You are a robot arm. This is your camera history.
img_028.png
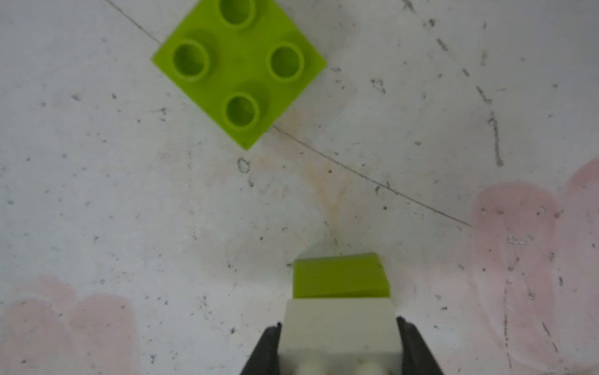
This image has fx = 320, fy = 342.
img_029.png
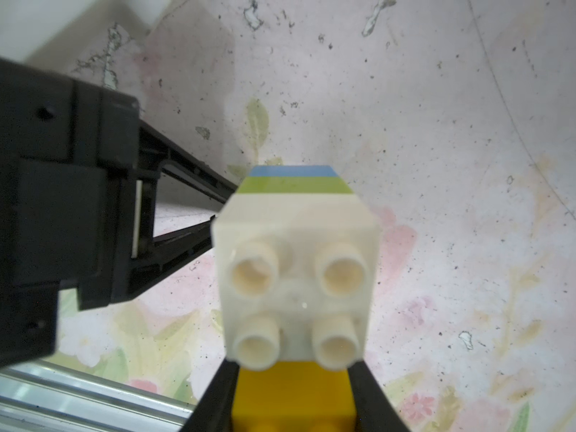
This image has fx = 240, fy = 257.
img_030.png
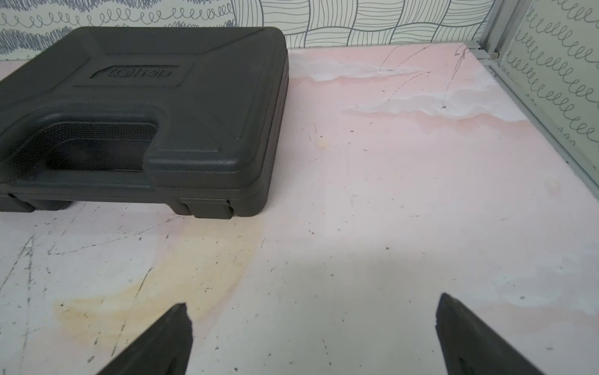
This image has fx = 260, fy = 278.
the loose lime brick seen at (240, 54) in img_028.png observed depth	82 mm.
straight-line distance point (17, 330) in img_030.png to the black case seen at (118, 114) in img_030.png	139 mm.
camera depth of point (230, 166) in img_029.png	151 mm.
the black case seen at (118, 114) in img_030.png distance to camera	191 mm.
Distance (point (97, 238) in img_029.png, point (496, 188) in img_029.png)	207 mm.
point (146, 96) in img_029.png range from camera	141 mm.
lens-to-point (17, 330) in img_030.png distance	173 mm.
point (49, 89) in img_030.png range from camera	207 mm.
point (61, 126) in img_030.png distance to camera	195 mm.
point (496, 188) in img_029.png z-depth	155 mm.
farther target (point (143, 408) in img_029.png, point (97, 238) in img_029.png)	Point (143, 408) in img_029.png.
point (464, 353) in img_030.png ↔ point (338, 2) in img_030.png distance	399 mm.
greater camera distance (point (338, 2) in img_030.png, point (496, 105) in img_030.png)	Point (338, 2) in img_030.png.
